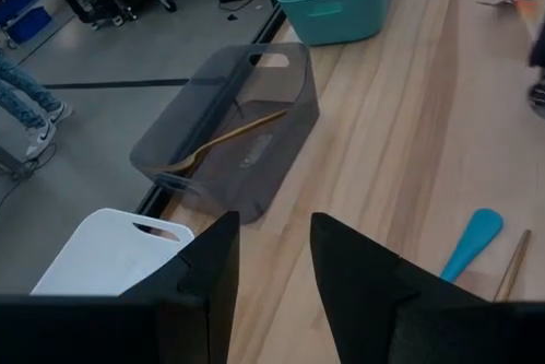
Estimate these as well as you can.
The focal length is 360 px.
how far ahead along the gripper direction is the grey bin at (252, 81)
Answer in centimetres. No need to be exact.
The grey bin at (252, 81): 39 centimetres.
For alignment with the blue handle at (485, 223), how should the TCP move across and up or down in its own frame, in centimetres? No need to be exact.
Shift 17 centimetres right and 7 centimetres down.
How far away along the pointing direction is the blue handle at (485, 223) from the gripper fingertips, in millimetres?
140 millimetres or so.
